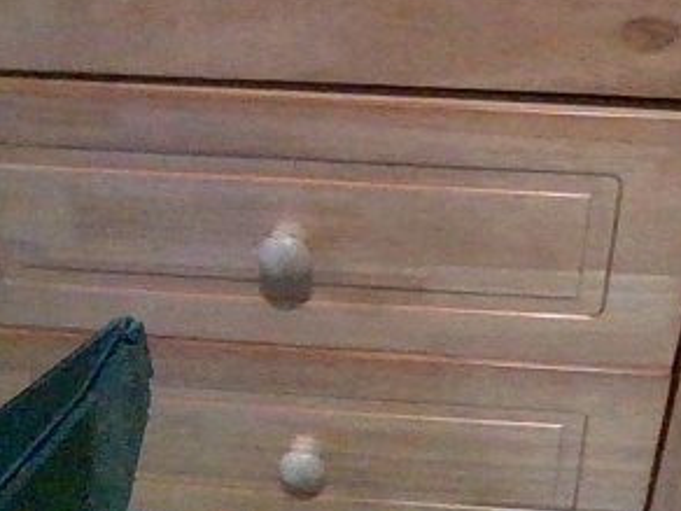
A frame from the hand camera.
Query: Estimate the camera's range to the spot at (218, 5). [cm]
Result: Looks like 37 cm.
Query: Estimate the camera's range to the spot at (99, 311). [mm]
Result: Close to 492 mm.
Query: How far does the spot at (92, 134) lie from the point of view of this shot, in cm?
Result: It's about 42 cm away.
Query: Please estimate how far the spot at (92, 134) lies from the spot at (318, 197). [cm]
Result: About 10 cm.
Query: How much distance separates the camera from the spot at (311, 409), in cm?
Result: Roughly 52 cm from the viewpoint.
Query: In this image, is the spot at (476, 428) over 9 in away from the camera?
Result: yes
